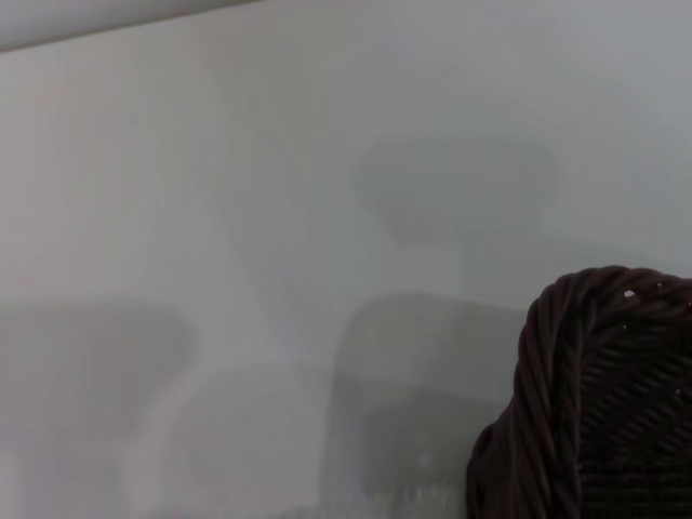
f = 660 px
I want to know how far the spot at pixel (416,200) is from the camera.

32.0 centimetres

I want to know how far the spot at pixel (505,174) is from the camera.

33.1 centimetres

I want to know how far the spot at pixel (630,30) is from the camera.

38.4 centimetres

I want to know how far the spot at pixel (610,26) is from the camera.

38.4 centimetres

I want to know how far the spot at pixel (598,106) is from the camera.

35.4 centimetres

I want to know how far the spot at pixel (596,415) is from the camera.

26.7 centimetres

